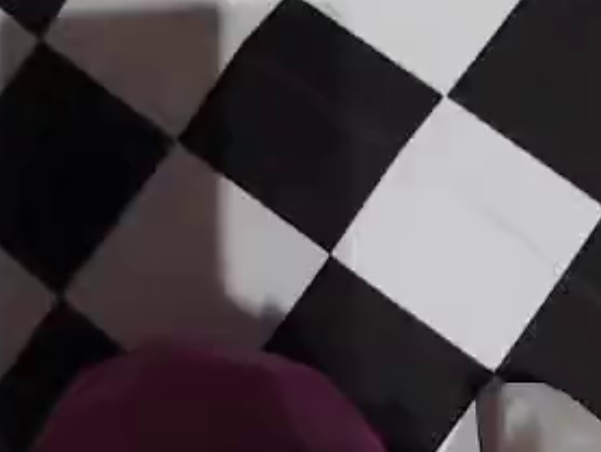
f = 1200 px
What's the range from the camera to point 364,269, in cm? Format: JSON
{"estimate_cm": 11.8}
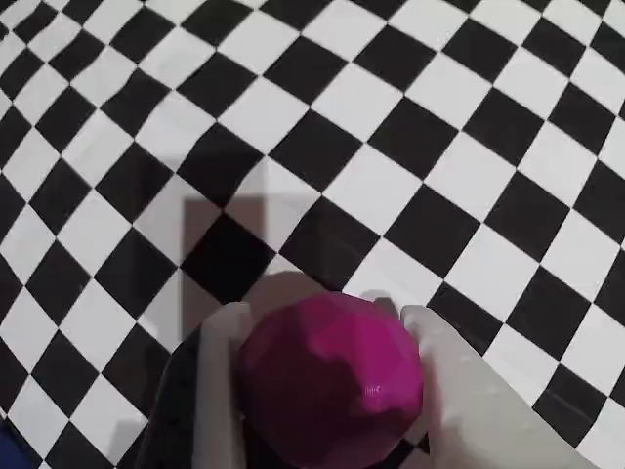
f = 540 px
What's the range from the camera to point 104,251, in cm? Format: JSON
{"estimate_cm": 14.3}
